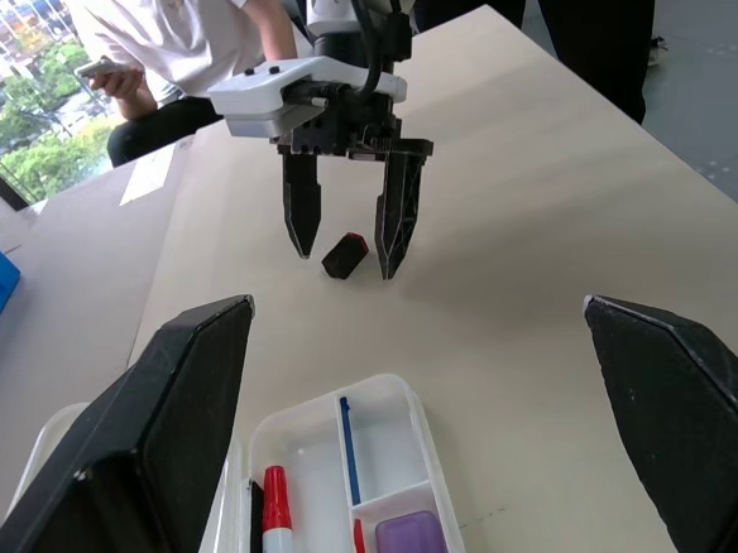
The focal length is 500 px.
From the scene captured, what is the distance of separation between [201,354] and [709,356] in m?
0.074

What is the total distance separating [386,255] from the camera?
29.1cm

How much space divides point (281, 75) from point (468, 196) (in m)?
0.163

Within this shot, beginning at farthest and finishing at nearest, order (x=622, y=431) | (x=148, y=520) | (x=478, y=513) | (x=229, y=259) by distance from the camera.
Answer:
1. (x=229, y=259)
2. (x=478, y=513)
3. (x=622, y=431)
4. (x=148, y=520)

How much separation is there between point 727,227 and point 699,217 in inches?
0.58

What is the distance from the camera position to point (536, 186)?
326 millimetres

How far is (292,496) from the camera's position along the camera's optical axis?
0.769 ft

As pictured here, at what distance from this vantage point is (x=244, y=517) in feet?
0.746

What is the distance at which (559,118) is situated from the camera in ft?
1.225

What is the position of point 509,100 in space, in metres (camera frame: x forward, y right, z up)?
(0.420, 0.119, 0.149)

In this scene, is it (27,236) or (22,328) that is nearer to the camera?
(22,328)

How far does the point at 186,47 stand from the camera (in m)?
1.154

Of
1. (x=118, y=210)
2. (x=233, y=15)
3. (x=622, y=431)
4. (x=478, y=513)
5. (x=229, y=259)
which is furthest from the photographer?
(x=233, y=15)

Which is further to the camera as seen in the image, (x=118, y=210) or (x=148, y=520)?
(x=118, y=210)

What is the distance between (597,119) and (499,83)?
12.1 cm

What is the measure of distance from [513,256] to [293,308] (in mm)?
144

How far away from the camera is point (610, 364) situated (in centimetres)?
9.2

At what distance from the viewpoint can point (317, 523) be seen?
8.68 inches

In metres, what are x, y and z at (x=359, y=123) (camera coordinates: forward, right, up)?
(0.262, -0.005, 0.080)

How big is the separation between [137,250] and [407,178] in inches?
13.26

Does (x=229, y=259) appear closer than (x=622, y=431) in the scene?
No

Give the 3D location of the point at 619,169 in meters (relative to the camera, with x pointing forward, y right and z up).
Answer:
(0.309, 0.157, 0.067)

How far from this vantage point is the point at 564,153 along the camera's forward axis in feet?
1.118
